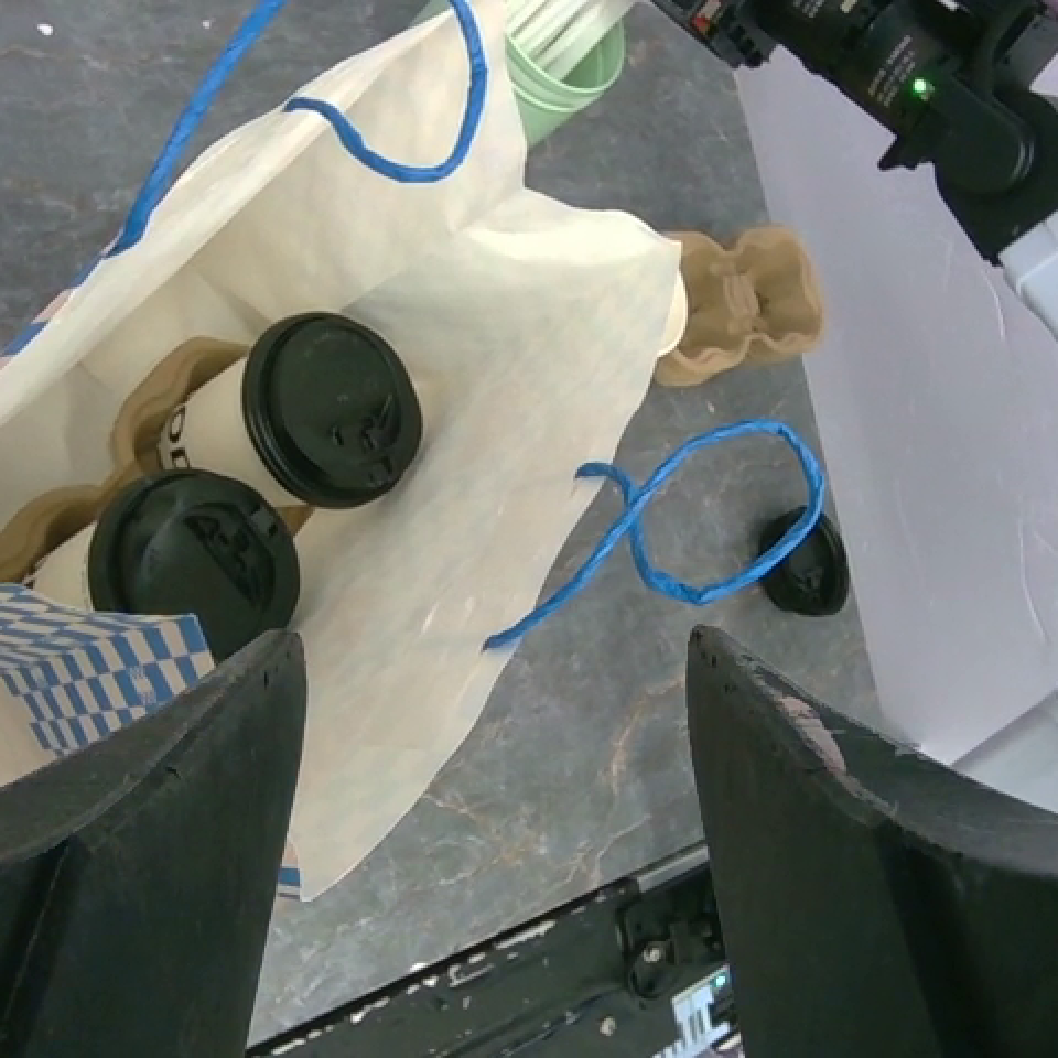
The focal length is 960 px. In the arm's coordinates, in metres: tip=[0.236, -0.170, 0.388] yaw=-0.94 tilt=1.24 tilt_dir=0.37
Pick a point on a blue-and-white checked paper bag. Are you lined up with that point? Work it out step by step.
Blue-and-white checked paper bag: at (519, 292)
Where the gripper would land if lowered straight down: (17, 747)
Gap right in the image ≈ 0.128 m
Gap up in the image ≈ 0.177 m
Image right, in the arm's axes = (cos(yaw), sin(yaw)) = (cos(-0.94), sin(-0.94)) = (0.590, -0.808)
Image up, in the arm's axes = (-sin(yaw), cos(yaw)) = (0.808, 0.590)
Move = gap right × image right + gap up × image up = 0.128 × (0.590, -0.808) + 0.177 × (0.808, 0.590) = (0.219, 0.001) m
Target = tip + move = (0.236, -0.170) + (0.219, 0.001) = (0.455, -0.169) m
Length of the move = √(0.219² + 0.001²) = 0.219 m
Lined up (within 0.02 m)? 0.219 ≥ 0.02, so no
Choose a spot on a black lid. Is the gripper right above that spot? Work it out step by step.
Black lid: at (329, 397)
Where the gripper would land if lowered straight down: (17, 747)
Gap right in the image ≈ 0.082 m
Gap up in the image ≈ 0.144 m
Image right, in the arm's axes = (cos(yaw), sin(yaw)) = (cos(-0.94), sin(-0.94)) = (0.590, -0.808)
Image up, in the arm's axes = (-sin(yaw), cos(yaw)) = (0.808, 0.590)
Move = gap right × image right + gap up × image up = 0.082 × (0.590, -0.808) + 0.144 × (0.808, 0.590) = (0.165, 0.019) m
Target = tip + move = (0.236, -0.170) + (0.165, 0.019) = (0.401, -0.151) m
Length of the move = √(0.165² + 0.019²) = 0.166 m
Lined up (within 0.02 m)? 0.166 ≥ 0.02, so no
